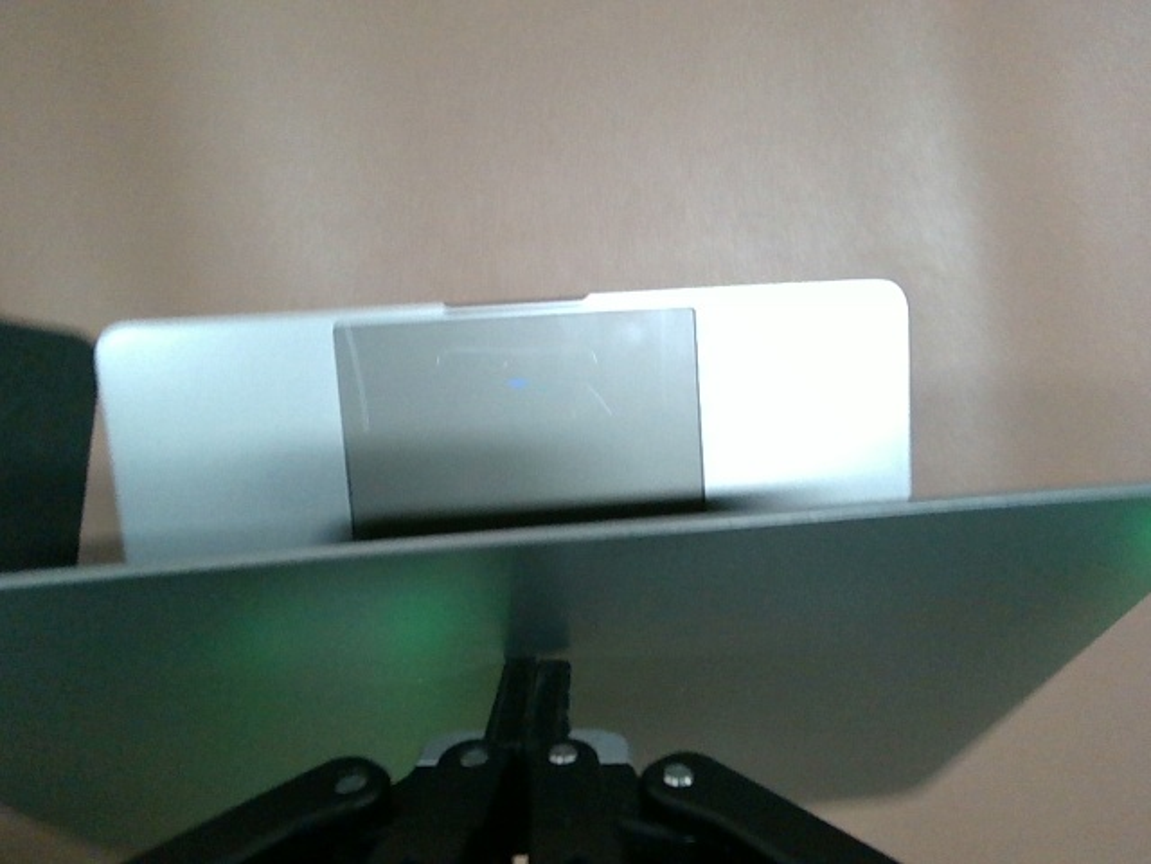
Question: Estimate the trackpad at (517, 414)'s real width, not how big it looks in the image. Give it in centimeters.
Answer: 7.7 cm.

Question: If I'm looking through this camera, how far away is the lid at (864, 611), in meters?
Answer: 0.161 m.

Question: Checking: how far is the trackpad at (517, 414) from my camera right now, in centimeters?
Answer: 26.3 cm.

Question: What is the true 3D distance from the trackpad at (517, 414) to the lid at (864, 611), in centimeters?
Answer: 14.5 cm.

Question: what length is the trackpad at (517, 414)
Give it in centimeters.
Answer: 13.4 cm.

